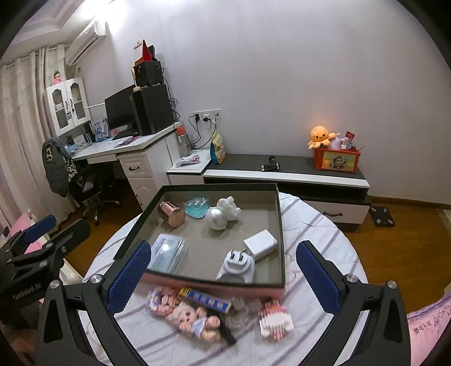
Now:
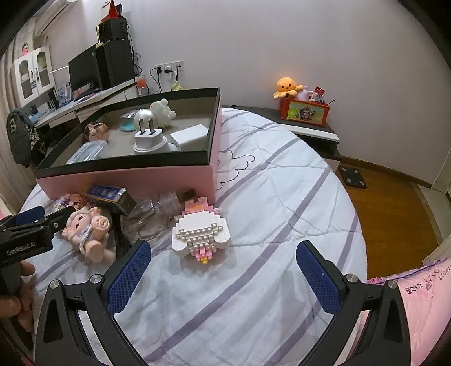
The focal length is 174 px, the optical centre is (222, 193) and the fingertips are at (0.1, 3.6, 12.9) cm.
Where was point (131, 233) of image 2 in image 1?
[227, 322]
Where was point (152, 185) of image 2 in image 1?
[242, 294]
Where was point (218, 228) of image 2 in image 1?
[287, 322]
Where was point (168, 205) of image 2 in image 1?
[254, 307]
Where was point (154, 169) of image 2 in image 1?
[244, 288]
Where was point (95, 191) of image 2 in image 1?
[200, 298]
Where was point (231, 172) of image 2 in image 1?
[290, 274]
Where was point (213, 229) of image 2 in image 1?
[285, 323]
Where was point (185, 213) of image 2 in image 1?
[267, 312]
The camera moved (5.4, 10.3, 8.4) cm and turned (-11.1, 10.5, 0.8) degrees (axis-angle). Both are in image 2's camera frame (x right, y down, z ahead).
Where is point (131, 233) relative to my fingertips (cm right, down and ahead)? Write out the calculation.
Same point in image 1: (227, 322)
Lens distortion: too large to triangulate
Depth by eye ≈ 13.7 cm
Right of the camera ≈ -8.1 cm
Down from the camera ≈ 3.6 cm
Offset = (right, down, depth) − fingertips = (-8.1, 3.6, 13.7) − (0.1, 3.6, 12.9) = (-8.2, 0.0, 0.8) cm
Between the fingers? no
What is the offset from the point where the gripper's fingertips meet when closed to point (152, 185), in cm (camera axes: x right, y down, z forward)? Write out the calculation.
Same point in image 1: (242, 294)
Lens distortion: too large to triangulate
Depth by eye ≈ 15.1 cm
Right of the camera ≈ -6.4 cm
Down from the camera ≈ -0.8 cm
Offset = (right, down, depth) − fingertips = (-6.4, -0.8, 15.1) − (0.1, 3.6, 12.9) = (-6.5, -4.4, 2.2) cm
Between the fingers? no
